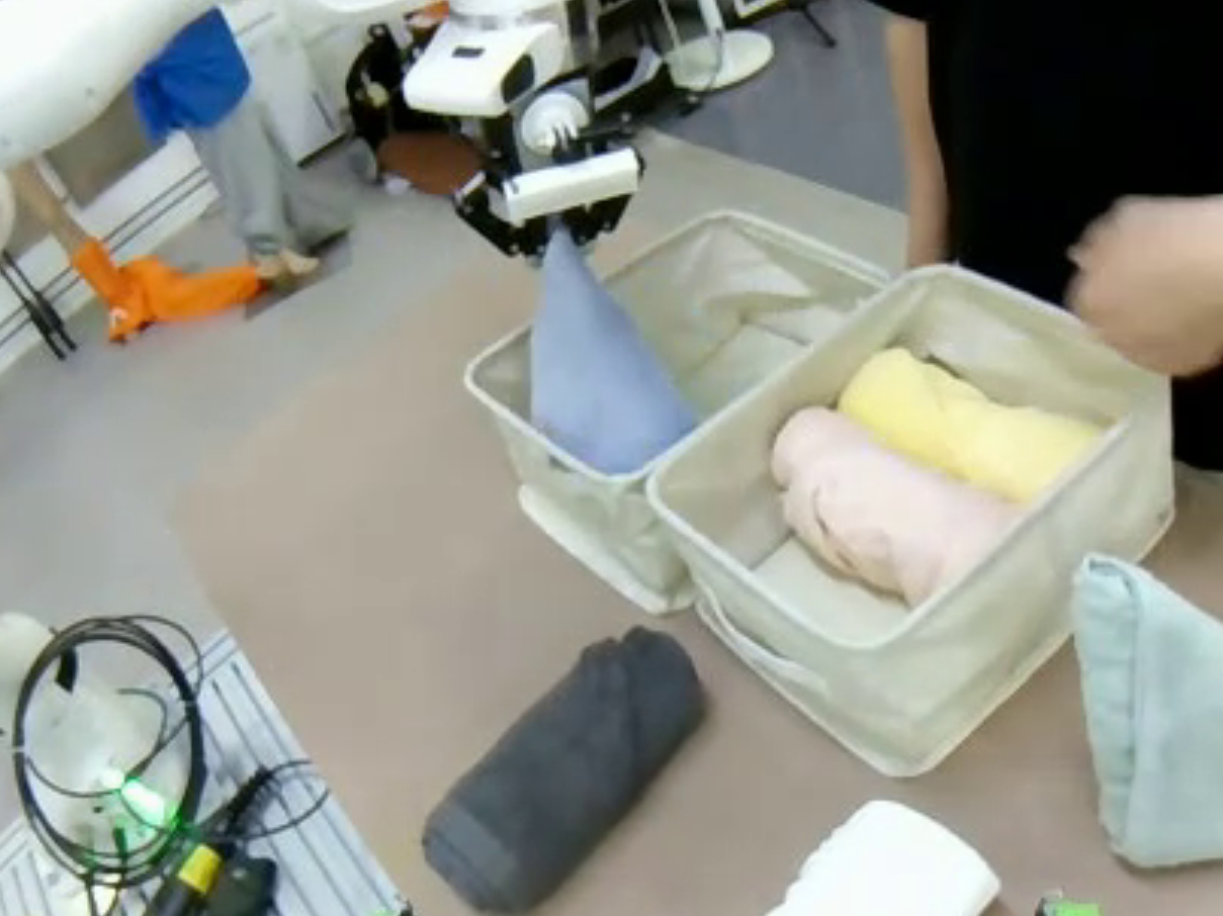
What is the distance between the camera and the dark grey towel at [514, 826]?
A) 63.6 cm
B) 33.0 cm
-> A
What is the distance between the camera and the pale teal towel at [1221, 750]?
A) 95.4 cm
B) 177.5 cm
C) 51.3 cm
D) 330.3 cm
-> C
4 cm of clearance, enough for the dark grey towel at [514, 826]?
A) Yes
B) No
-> B
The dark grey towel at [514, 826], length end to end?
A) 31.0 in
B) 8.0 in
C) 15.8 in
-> B
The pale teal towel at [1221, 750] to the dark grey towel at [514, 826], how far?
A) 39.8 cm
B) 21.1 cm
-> A
